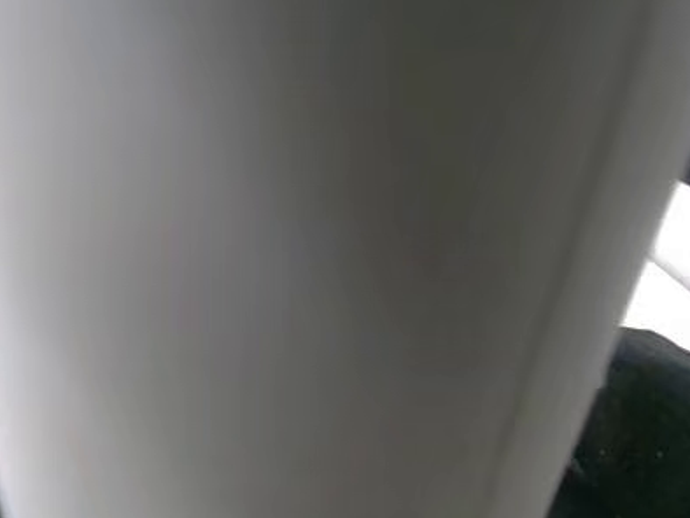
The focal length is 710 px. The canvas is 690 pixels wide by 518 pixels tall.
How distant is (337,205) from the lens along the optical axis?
0.045m

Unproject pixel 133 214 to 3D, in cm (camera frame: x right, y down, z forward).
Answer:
(-1.4, -0.3, 4.5)

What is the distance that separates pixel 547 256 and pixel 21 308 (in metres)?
0.041

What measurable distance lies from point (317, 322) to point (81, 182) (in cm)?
1.8

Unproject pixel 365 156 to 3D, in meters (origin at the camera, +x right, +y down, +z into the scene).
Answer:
(0.001, -0.006, 0.044)

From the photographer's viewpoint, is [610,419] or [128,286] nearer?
[128,286]

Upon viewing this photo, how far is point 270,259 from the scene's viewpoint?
4.6 cm

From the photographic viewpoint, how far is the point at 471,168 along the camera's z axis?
4.8 cm

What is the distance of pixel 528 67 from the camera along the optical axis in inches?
1.89

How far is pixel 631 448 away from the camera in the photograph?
7.5 centimetres

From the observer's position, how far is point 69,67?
0.043 m

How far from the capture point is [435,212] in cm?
4.7

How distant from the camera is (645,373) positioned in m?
0.075

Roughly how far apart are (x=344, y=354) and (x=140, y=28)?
0.025 m

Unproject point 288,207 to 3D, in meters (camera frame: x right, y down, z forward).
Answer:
(-0.004, -0.003, 0.045)

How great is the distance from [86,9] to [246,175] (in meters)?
0.013

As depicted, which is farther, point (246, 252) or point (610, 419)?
point (610, 419)

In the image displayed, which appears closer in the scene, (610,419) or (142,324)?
(142,324)

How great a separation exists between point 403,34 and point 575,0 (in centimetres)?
1.4

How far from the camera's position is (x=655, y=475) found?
2.84 inches
